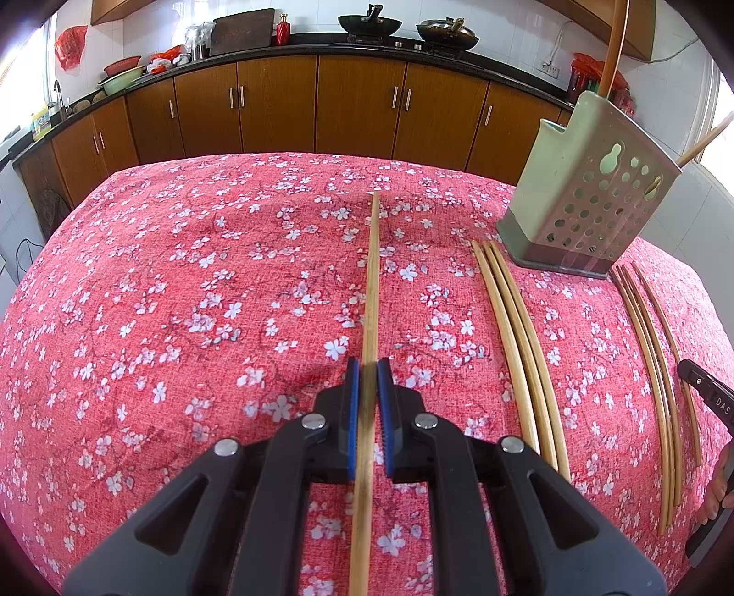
camera depth of pixel column 383, row 417 - 8.4 cm
pixel column 173, row 366 z distance from camera - 11.7 cm
farther target (pixel column 582, row 349, pixel column 554, row 452) - pixel column 582, row 349
larger camera distance pixel column 307, row 151 or pixel column 392, row 232 - pixel column 307, row 151
pixel column 307, row 151 / pixel column 582, row 349 distance - 141.5 cm
